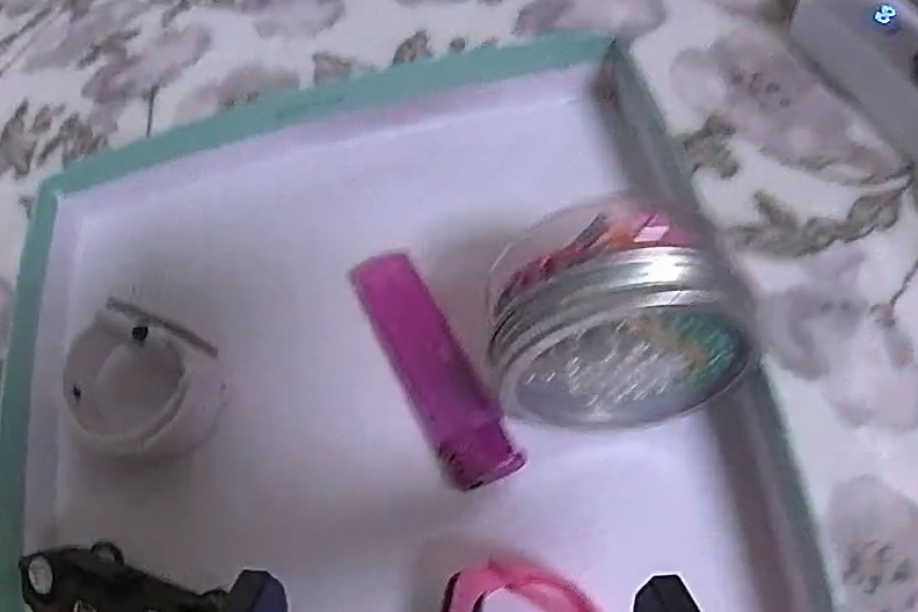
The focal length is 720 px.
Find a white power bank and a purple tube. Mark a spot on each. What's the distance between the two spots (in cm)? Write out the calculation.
White power bank: at (871, 45), depth ≈ 22.0 cm
Purple tube: at (436, 370), depth ≈ 20.7 cm
Difference in the image plane ≈ 21.3 cm
Depth difference = 22.0 − 20.7 = 1.3 cm
Distance = √(difference in the image plane² + depth difference²) = √(21.3² + 1.3²) = 21.3 cm
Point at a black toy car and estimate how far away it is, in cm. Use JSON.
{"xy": [117, 590], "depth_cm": 17.5}
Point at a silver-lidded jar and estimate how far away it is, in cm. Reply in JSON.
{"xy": [616, 347], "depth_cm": 16.1}
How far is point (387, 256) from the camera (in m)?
0.225
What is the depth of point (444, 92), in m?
0.244
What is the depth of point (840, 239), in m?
0.220
